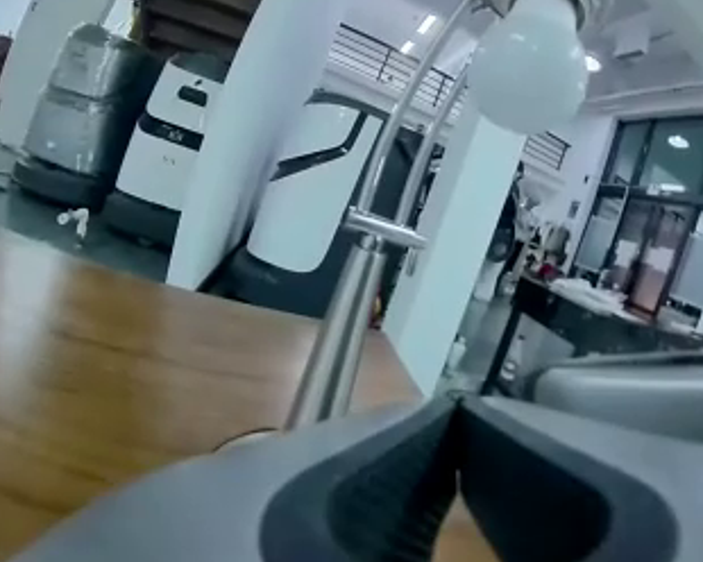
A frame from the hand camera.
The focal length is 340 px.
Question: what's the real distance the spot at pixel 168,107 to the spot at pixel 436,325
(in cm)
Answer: 170.8

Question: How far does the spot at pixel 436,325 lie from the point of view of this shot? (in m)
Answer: 1.179

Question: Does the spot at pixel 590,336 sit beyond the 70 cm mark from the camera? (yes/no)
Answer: Yes.

